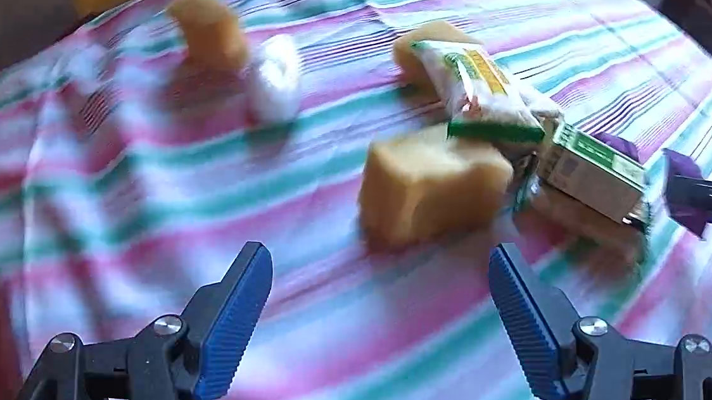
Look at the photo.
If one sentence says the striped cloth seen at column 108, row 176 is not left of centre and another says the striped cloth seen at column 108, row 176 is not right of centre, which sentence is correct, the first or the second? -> the second
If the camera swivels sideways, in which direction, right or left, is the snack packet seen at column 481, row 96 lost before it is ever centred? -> left
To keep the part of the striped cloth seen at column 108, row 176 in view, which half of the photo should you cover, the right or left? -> right
